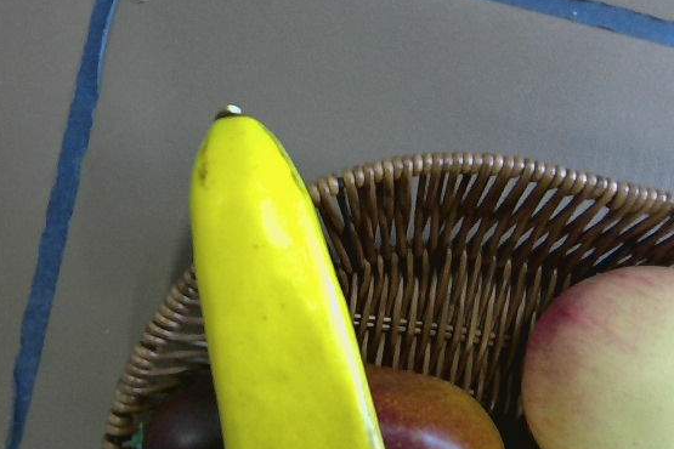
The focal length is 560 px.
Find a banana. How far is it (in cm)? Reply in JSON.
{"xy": [300, 426], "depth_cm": 12.9}
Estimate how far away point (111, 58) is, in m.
0.218
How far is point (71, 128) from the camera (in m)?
0.220
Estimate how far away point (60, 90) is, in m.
0.219
